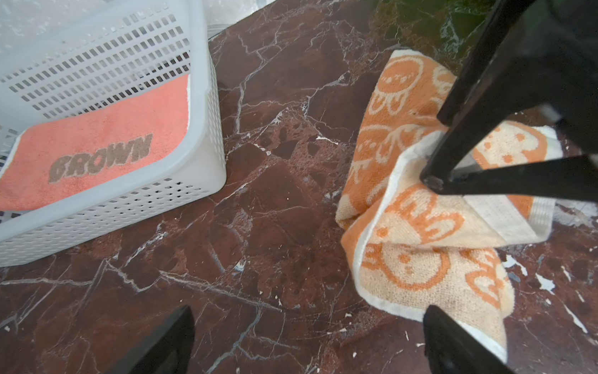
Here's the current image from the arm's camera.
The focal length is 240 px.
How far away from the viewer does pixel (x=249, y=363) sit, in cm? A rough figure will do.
roughly 21 cm
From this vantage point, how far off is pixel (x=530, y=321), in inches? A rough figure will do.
roughly 7 in
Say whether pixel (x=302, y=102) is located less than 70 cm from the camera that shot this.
yep
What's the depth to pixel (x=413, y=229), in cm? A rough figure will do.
roughly 14 cm
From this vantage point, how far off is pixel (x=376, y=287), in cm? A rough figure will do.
roughly 15 cm
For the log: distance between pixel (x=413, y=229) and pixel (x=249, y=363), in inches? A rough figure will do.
roughly 7 in
